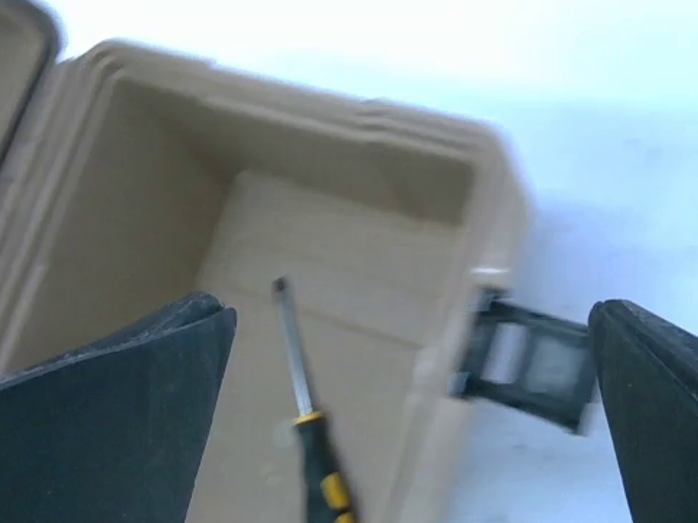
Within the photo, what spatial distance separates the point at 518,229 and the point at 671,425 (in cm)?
17.6

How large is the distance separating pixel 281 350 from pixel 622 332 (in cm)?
35.8

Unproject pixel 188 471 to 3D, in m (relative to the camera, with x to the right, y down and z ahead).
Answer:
(-0.032, 0.042, 0.132)

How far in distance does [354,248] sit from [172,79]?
181 mm

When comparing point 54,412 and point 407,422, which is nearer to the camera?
point 54,412

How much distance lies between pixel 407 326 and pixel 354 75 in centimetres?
19.9

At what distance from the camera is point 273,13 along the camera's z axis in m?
0.513

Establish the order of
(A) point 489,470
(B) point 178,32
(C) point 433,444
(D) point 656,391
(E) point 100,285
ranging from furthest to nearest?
(B) point 178,32 → (A) point 489,470 → (E) point 100,285 → (C) point 433,444 → (D) point 656,391

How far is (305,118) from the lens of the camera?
0.310 meters

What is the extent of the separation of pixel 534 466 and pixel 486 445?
0.110ft

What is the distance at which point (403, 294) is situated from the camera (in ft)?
1.461

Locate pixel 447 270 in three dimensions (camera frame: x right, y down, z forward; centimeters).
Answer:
(7.0, 0.6, 43.9)

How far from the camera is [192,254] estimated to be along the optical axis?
1.511 ft

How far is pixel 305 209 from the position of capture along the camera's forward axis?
0.473 meters

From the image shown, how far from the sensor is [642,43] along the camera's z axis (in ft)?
1.411

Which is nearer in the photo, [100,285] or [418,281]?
[100,285]

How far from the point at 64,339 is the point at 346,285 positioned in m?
0.182

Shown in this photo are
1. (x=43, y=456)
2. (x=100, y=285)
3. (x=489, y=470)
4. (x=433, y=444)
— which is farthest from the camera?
(x=489, y=470)

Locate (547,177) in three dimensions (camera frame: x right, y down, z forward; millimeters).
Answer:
(142, -60, 434)

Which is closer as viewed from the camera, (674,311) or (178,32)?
(674,311)

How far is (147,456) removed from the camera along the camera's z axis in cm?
11.2

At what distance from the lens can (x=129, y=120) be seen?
358 millimetres

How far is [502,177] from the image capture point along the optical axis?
0.275 meters
